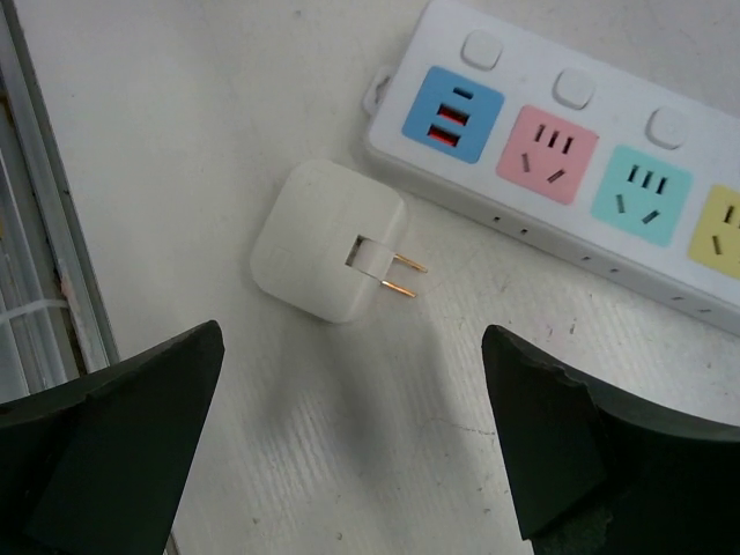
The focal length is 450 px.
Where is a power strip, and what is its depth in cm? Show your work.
Position in the image: (567, 153)
Opposite edges: (545, 251), (623, 71)
Size in the image = √((623 − 545)² + (251 − 71)²) = 196 px
Physical size ≈ 8.1 cm
Depth = focal length × physical size ÷ size in the image = 450 × 8.1 ÷ 196 = 18.6 cm
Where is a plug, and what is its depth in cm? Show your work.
Position in the image: (325, 253)
Opposite edges: (314, 315), (375, 181)
Size in the image = √((375 − 314)² + (315 − 181)²) = 147 px
Physical size ≈ 6.4 cm
Depth = focal length × physical size ÷ size in the image = 450 × 6.4 ÷ 147 = 19.6 cm
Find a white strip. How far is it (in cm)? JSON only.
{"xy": [47, 303], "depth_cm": 21.2}
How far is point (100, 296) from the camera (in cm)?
21.3
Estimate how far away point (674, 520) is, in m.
0.060
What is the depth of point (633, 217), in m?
0.182
